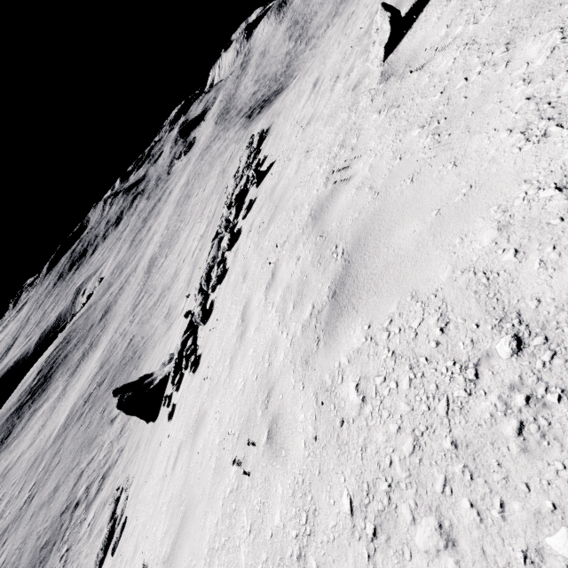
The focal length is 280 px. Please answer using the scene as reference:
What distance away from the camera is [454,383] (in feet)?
4.28

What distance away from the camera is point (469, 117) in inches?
81.8

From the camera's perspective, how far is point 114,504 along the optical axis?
12.3 meters

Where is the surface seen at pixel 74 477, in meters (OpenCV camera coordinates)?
(-14.04, 12.91, 19.00)

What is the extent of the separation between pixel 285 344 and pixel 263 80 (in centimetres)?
9078

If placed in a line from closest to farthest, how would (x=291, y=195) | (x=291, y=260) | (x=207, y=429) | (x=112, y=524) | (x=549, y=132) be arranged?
(x=549, y=132) → (x=291, y=260) → (x=207, y=429) → (x=291, y=195) → (x=112, y=524)

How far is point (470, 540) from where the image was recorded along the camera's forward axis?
101 centimetres

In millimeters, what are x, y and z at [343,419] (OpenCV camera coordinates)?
(379, 857, 1798)

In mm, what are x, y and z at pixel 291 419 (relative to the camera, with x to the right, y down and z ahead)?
(63, 1123, 2357)

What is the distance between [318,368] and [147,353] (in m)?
23.4

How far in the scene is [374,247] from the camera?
238cm

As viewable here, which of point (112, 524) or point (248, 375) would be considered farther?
point (112, 524)

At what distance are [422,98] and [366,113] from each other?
1.35 meters

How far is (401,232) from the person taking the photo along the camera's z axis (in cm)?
215

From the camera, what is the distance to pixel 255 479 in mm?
2527

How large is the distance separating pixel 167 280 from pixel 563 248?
3228 cm

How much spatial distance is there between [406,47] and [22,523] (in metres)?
33.3

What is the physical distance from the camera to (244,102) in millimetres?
77125

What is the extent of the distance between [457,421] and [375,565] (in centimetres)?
74

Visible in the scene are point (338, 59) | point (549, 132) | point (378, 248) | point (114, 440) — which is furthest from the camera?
point (114, 440)

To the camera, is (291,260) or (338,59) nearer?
(291,260)

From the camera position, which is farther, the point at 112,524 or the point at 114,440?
the point at 114,440

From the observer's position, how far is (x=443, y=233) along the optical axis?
1784 mm
